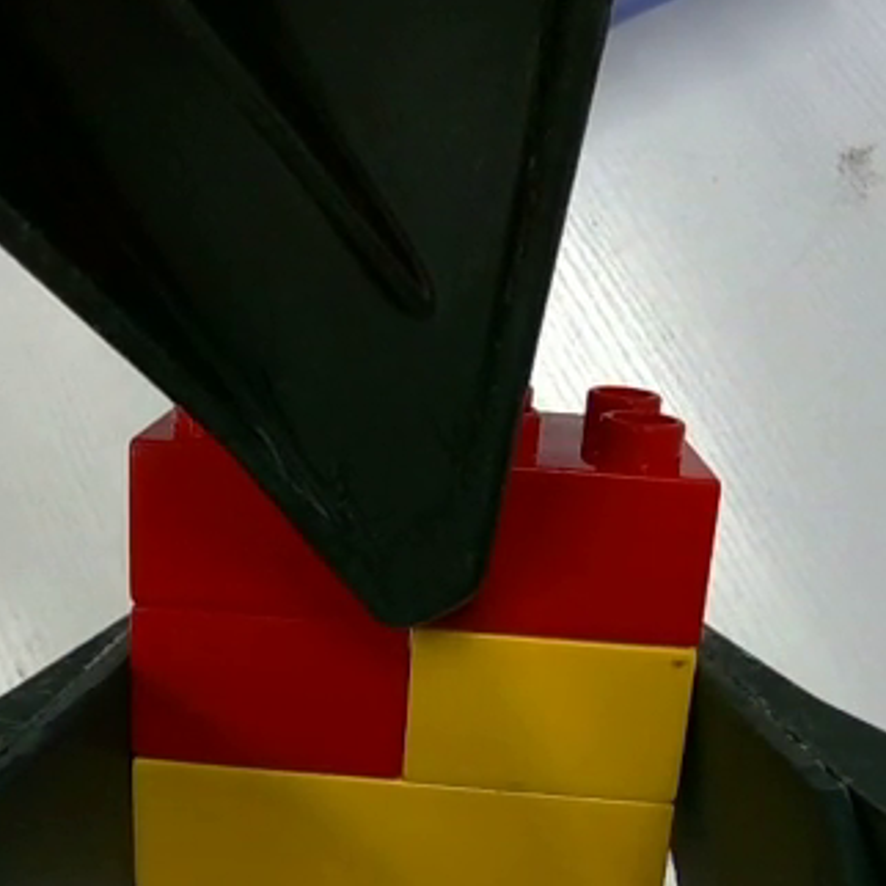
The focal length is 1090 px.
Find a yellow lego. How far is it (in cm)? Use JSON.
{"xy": [386, 848], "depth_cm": 12.6}
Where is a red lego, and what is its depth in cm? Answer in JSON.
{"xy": [232, 689], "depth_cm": 12.3}
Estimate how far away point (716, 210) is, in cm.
35.8
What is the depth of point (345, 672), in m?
0.122
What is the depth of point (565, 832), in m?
0.124
